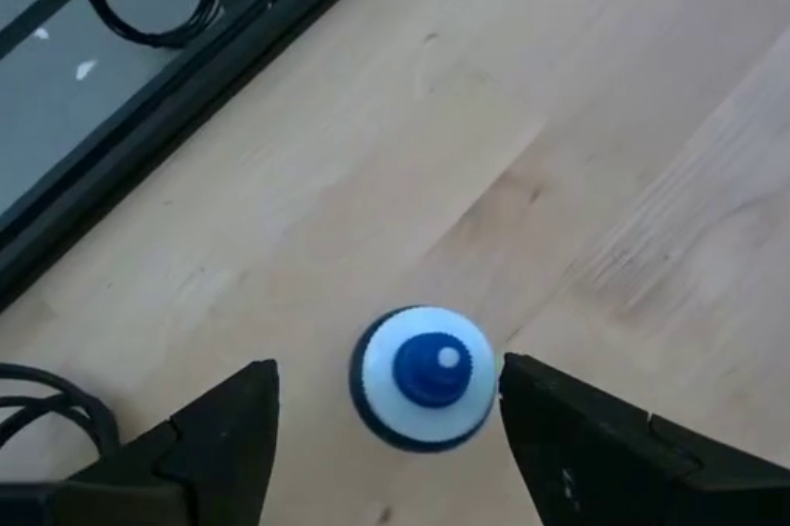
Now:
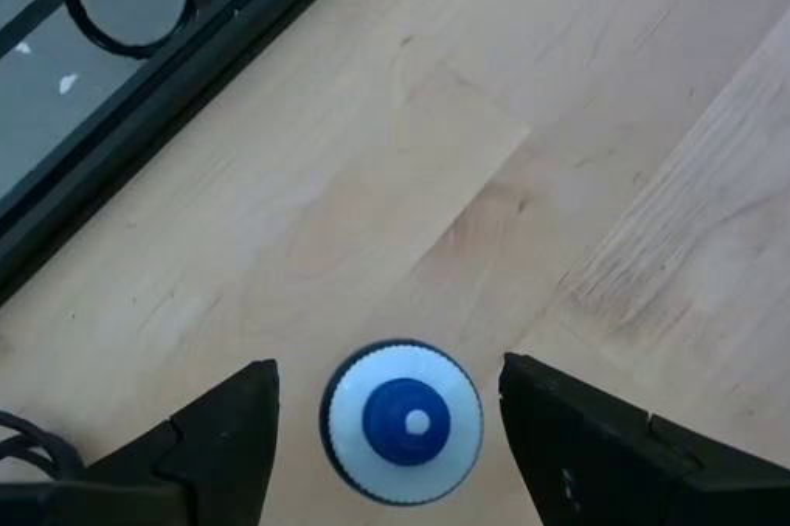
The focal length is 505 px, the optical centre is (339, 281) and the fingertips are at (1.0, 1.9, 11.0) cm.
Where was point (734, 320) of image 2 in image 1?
[733, 309]
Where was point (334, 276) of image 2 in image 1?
[356, 254]
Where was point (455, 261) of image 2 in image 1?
[471, 244]
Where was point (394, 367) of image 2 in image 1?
[421, 324]
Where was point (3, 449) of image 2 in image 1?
[47, 404]
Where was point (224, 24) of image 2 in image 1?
[257, 16]
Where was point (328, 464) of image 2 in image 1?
[355, 415]
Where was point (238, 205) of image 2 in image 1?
[264, 188]
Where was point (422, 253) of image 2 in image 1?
[439, 237]
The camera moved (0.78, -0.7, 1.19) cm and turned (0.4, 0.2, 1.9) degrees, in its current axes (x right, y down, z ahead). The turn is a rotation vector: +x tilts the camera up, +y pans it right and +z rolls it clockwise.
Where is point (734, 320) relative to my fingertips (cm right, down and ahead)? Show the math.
In image 1: (733, 309)
Lens distortion: small
With the camera's turn undone = (733, 309) rotated by (-0.4, -0.2, -1.9) degrees = (731, 299)
Disparity in y = 299 − 320 = -21 px
Pixels from centre = 299 − 281 = 18 px
Depth = (focal length × move down − pixels from centre × move ahead) ÷ disparity = (505 × (-0.7) − 18 × 1.19) ÷ (-21) = (-353.5 − 21.42) ÷ (-21) = -374.92 ÷ (-21) = 17.9 cm
Right of the camera ≈ 14.2 cm
Down from the camera ≈ 1.4 cm
Offset = (right, down, depth) − fingertips = (14.2, 1.4, 17.9) − (1.0, 1.9, 11.0) = (13.2, -0.5, 6.9) cm
If I closed now, would that point be between the fingertips? no
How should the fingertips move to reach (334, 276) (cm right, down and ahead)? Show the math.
In image 1: (356, 254)
Lens distortion: small
With the camera's turn undone = (356, 254) rotated by (-0.4, -0.2, -1.9) degrees = (353, 257)
Disparity in x = 353 − 334 = 19 px
Pixels from centre = 353 − 339 = 14 px
Depth = (focal length × move right − pixels from centre × move ahead) ÷ disparity = (505 × 0.78 − 14 × 1.19) ÷ 19 = (393.9 − 16.66) ÷ 19 = 377.24 ÷ 19 = 19.9 cm
Right of the camera = (x − centre x) × depth ÷ focal length = (334 − 339) × 19.9 ÷ 505 = -0.2 cm
Down from the camera = (y − centre y) × depth ÷ focal length = (276 − 281) × 19.9 ÷ 505 = -0.2 cm
Offset = (right, down, depth) − fingertips = (-0.2, -0.2, 19.9) − (1.0, 1.9, 11.0) = (-1.2, -2.1, 8.9) cm
If I closed now, would that point be between the fingertips? no
